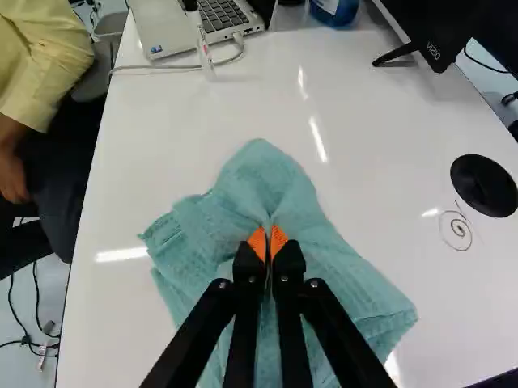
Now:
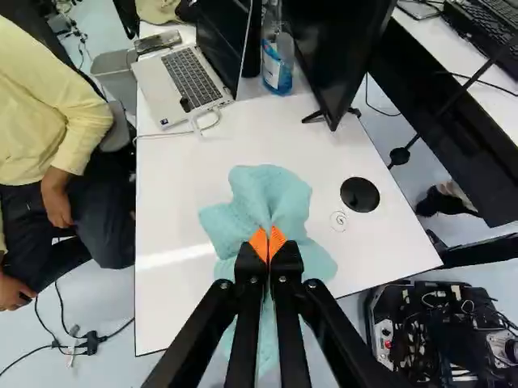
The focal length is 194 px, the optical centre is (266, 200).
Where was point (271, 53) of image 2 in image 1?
out of view
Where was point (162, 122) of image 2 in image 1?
[153, 50]
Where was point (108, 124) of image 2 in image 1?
[85, 61]
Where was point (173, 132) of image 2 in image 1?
[170, 66]
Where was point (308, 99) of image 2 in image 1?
[380, 37]
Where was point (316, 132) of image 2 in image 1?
[398, 80]
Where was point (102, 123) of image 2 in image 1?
[76, 57]
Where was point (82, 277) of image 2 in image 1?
[64, 265]
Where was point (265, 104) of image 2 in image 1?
[313, 38]
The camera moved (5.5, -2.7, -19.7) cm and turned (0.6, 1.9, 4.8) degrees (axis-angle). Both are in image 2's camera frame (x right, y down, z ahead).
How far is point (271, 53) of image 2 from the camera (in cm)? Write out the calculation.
In image 1: out of view, so can't triangulate
Depth by eye ≈ 48.7 cm
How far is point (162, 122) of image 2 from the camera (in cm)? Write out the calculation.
In image 1: (153, 50)
Lens distortion: small
With the camera's turn undone = (153, 50) rotated by (-0.6, -1.9, -4.8) degrees = (133, 60)
Shift in y = 60 - 122 = -62 px
Pixels from centre = 60 - 200 = -140 px
Depth = (focal length · move down - pixels from centre · move ahead) / shift = (194 · (-2.7) - (-140) · (-19.7)) / (-62) = (-523.8 - 2758) / (-62) = -3281.8 / (-62) = 52.9 cm
